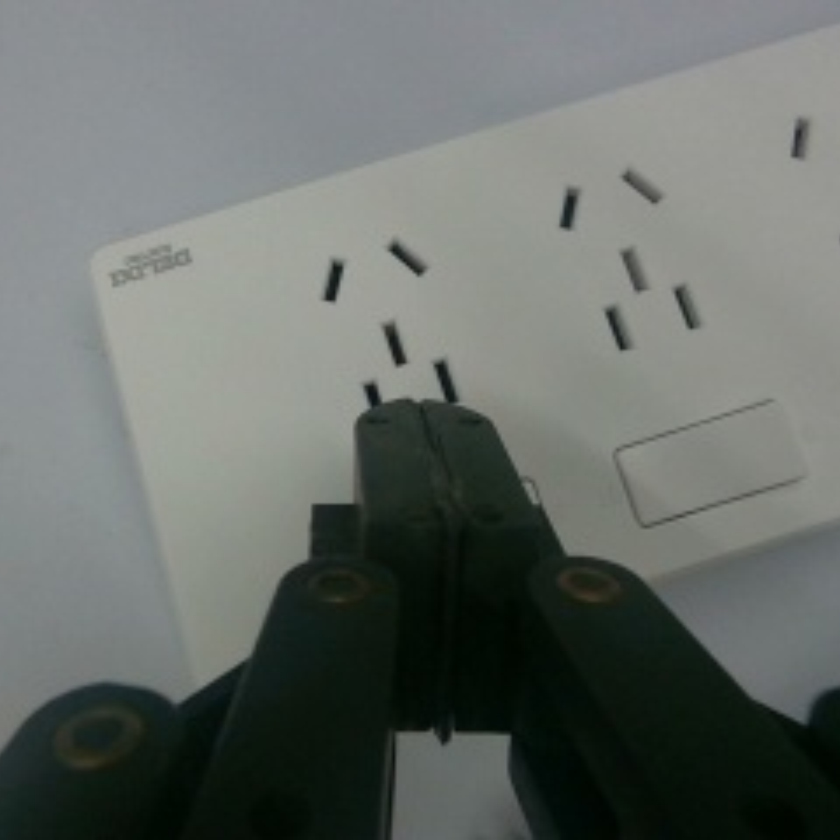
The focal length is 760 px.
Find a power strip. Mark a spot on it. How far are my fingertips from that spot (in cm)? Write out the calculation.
Where the fingertips would meet: at (408, 463), depth ~ 11.2 cm
Power strip: at (733, 271), depth ~ 13.4 cm
Ahead = object depth - fingertip depth = 13.4 - 11.2 = 2.2 cm
Right of the fingertips ~ 5.9 cm
Down from the fingertips ~ -3.3 cm
Total distance = sqrt(ahead**2 + right**2 + down**2) = sqrt(2.2**2 + 5.9**2 + (-3.3)**2) = 7.1 cm
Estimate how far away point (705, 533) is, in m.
0.13
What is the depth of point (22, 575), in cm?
15.3
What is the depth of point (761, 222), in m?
0.14
